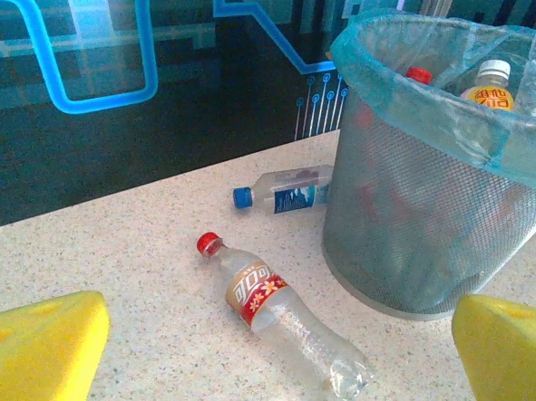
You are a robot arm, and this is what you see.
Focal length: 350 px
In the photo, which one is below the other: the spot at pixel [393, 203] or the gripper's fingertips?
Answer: the gripper's fingertips
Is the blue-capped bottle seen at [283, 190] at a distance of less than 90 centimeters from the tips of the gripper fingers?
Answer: yep
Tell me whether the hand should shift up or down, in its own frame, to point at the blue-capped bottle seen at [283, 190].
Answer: down
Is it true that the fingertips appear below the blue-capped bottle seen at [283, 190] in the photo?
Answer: yep
